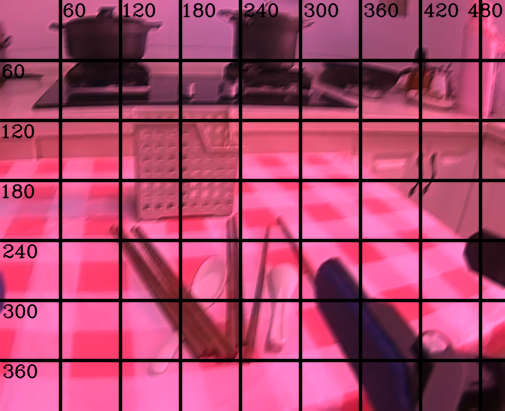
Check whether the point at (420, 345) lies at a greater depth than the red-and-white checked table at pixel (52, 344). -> No.
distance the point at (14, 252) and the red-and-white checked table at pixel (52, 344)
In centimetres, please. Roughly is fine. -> 17 cm.
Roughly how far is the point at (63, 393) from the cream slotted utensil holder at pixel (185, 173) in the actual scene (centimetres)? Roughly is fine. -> 33 cm.
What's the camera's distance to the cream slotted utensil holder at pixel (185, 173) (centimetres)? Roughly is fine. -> 51 cm.
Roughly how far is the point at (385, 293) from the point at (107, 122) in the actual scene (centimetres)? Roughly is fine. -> 57 cm.
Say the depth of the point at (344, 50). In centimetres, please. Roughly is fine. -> 145 cm.
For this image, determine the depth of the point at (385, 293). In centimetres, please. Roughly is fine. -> 43 cm.
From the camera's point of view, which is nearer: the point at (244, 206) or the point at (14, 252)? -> The point at (14, 252).
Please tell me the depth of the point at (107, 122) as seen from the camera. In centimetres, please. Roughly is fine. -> 68 cm.
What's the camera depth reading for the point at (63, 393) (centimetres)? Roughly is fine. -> 25 cm.
